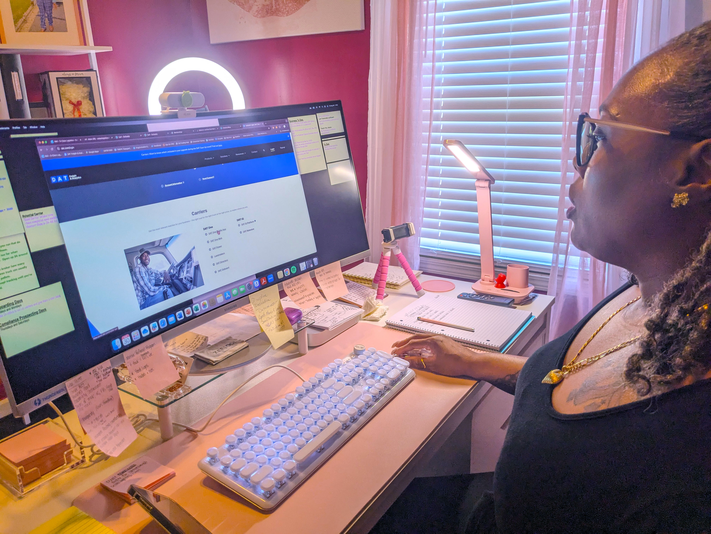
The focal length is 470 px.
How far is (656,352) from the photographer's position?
0.68 meters

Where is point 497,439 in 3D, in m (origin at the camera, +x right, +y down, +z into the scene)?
(0.51, 0.62, 1.72)

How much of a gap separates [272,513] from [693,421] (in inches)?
23.4

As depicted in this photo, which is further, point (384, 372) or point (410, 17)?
point (410, 17)

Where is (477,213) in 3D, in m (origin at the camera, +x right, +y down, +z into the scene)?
(0.46, -0.20, 1.78)

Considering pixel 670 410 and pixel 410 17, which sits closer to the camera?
pixel 670 410

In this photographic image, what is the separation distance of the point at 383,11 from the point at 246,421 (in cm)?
179

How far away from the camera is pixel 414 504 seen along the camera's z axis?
1.10 meters

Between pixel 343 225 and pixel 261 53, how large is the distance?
1815 millimetres

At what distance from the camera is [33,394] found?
2.23 feet

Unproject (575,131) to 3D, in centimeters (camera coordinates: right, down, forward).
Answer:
(81, -50, 174)

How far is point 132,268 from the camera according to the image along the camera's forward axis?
816 mm

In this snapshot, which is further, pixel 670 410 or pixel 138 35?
pixel 138 35

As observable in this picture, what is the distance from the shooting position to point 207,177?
94 centimetres

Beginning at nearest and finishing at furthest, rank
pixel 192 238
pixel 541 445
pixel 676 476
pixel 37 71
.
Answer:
pixel 676 476
pixel 541 445
pixel 192 238
pixel 37 71

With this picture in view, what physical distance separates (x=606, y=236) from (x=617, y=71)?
1110 millimetres

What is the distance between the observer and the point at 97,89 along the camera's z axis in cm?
222

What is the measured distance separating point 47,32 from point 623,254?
2388mm

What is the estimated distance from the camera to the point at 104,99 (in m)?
2.67

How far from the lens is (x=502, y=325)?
4.23 ft

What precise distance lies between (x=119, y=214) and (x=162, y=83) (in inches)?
64.5

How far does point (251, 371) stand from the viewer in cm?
109

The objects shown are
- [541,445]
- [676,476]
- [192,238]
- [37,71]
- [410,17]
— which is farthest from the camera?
[37,71]
